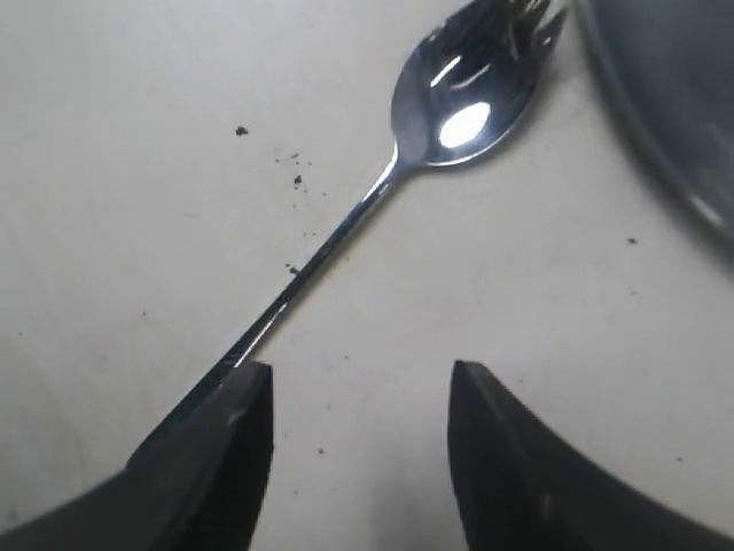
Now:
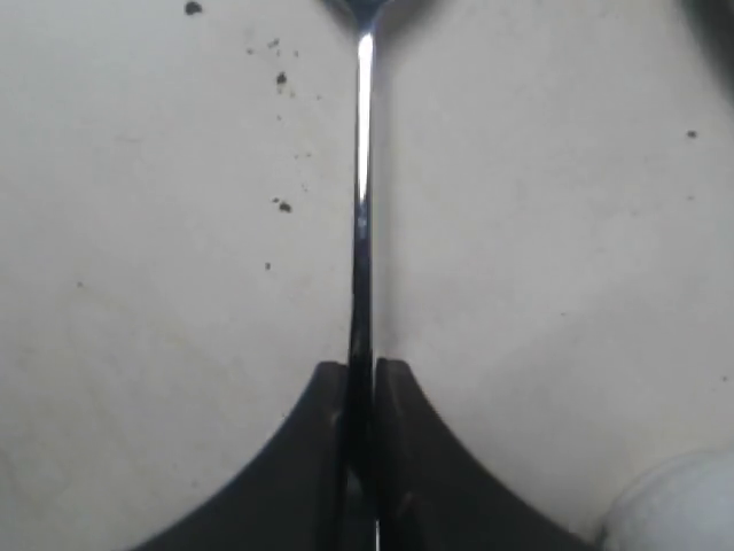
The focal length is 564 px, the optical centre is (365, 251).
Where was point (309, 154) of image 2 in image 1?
[314, 234]
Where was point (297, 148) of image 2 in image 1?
[305, 229]
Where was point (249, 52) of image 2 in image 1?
[277, 161]
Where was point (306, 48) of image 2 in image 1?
[317, 159]
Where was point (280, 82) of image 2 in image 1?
[297, 182]
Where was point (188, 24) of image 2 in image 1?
[235, 141]
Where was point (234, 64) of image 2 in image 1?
[266, 169]
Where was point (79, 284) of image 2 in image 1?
[147, 313]
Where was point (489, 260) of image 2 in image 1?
[451, 327]
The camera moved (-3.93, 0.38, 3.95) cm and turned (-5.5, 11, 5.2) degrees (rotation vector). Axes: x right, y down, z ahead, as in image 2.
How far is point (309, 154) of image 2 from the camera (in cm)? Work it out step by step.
Same point in image 1: (314, 234)
Lens distortion: small
Corrected for the turn = (314, 234) rotated by (5.5, -11, -5.2) degrees = (197, 188)
Shift in x = 197 − 309 = -112 px
Pixels from centre = 197 − 365 = -168 px
Depth = (focal length × move right − pixels from centre × move ahead) / shift = (564 × (-3.93) − (-168) × 3.95) / (-112) = (-2216.52 − (-663.6)) / (-112) = -1552.92 / (-112) = 13.9 cm
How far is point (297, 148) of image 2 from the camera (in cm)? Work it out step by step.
Same point in image 1: (305, 229)
Lens distortion: small
Corrected for the turn = (305, 229) rotated by (5.5, -11, -5.2) degrees = (186, 183)
Shift in x = 186 − 297 = -111 px
Pixels from centre = 186 − 365 = -179 px
Depth = (focal length × move right − pixels from centre × move ahead) / shift = (564 × (-3.93) − (-179) × 3.95) / (-111) = (-2216.52 − (-707.05)) / (-111) = -1509.47 / (-111) = 13.6 cm
